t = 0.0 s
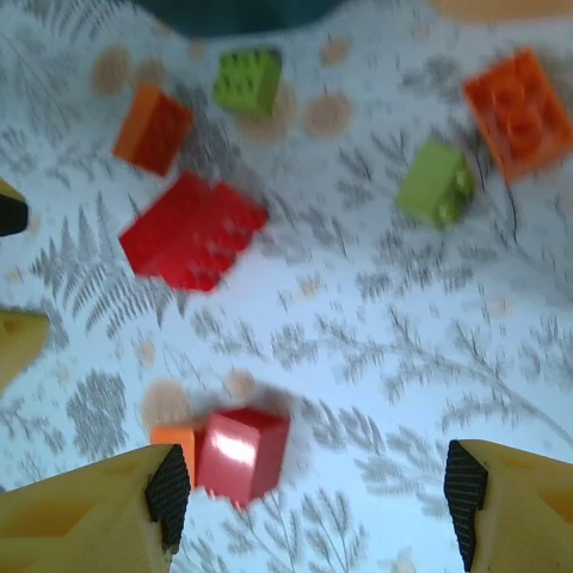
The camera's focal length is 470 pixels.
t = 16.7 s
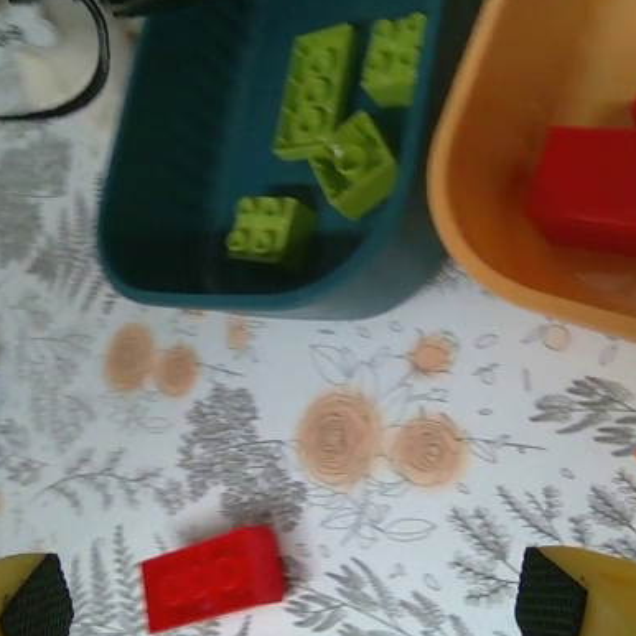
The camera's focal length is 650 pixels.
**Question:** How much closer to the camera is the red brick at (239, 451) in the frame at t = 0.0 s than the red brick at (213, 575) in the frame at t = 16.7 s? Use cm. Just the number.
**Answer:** 4.2

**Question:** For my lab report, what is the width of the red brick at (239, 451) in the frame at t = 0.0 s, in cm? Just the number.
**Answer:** 4.2

